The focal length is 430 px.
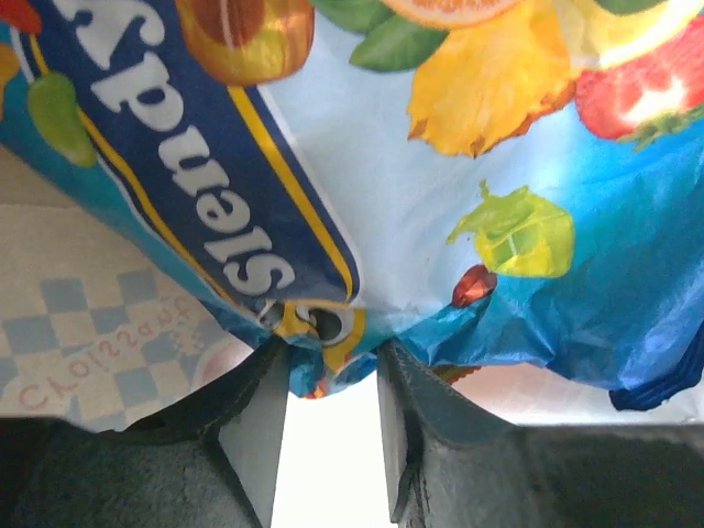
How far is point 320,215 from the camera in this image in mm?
97

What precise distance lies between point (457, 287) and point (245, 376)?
67 mm

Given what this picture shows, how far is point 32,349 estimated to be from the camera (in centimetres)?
16.5

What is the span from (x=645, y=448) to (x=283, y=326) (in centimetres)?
9.9

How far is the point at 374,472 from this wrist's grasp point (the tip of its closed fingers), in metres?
0.117

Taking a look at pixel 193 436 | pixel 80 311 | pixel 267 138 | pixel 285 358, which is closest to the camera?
pixel 193 436

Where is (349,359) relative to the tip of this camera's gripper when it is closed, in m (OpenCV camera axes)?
(0.006, 0.003, -0.019)

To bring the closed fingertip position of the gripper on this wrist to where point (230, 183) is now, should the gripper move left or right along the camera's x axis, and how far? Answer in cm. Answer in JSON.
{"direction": "left", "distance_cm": 1.9}

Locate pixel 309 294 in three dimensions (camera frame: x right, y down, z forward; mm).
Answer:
(-13, 7, 113)

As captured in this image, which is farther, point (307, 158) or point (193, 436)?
point (307, 158)

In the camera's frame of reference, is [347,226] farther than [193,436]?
Yes

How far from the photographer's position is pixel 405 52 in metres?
0.079

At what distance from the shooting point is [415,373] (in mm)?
101

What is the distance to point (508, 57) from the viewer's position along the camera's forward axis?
3.27 inches

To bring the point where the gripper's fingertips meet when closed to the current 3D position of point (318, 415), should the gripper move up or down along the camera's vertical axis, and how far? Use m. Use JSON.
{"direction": "down", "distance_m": 0.046}

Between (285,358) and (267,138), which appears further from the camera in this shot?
(285,358)

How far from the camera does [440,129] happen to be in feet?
0.299

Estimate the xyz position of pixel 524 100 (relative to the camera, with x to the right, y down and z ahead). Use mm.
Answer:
(35, -36, 90)

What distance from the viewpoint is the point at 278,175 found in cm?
9.0

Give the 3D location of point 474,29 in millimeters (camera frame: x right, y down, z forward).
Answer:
(21, -44, 78)

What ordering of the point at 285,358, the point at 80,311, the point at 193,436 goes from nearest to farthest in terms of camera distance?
1. the point at 193,436
2. the point at 285,358
3. the point at 80,311

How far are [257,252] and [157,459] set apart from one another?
0.203 ft

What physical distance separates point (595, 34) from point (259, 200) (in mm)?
75

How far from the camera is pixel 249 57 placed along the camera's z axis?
75mm

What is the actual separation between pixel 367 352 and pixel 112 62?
0.096 metres

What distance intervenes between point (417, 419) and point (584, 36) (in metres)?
0.078

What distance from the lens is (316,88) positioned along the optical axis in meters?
0.080
